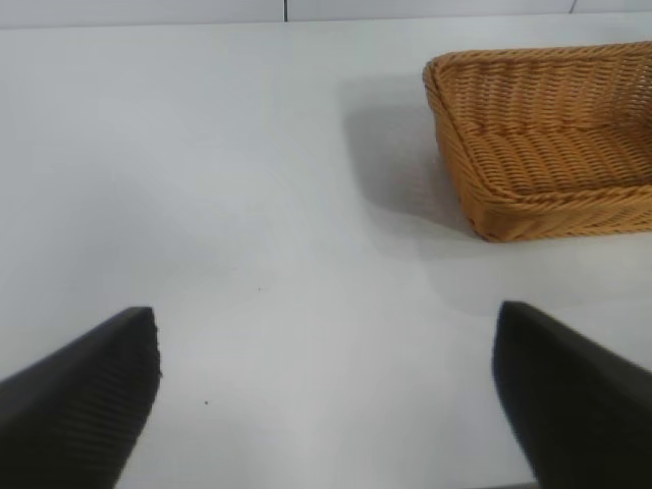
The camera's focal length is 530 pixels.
Can you measure the basket at pixel (540, 133) to the point at (445, 288), in cm? Leave out the unit.
Answer: 22.0
Which one is more distant from the lens: the point at (445, 288) or the point at (303, 460)?
Answer: point at (445, 288)
Check: the basket at pixel (540, 133) nearer than 22 cm to camera?
Answer: No
